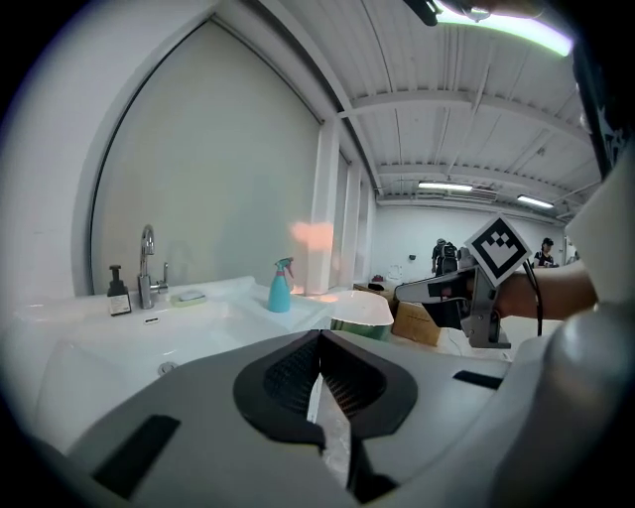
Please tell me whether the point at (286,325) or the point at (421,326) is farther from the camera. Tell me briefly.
The point at (421,326), I'd say.

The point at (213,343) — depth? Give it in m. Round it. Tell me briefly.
Looks like 0.4 m.

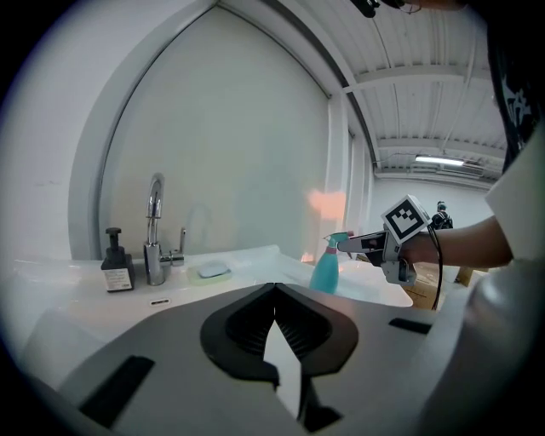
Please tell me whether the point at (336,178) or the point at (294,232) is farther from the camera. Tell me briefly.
The point at (336,178), I'd say.

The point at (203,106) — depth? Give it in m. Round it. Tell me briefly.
Looks like 0.4 m.

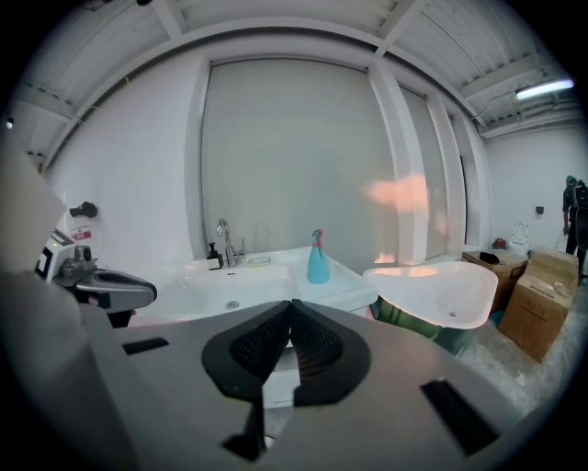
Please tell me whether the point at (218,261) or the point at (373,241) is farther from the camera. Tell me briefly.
The point at (373,241), I'd say.

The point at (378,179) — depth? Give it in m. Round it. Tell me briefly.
Looks like 1.0 m.

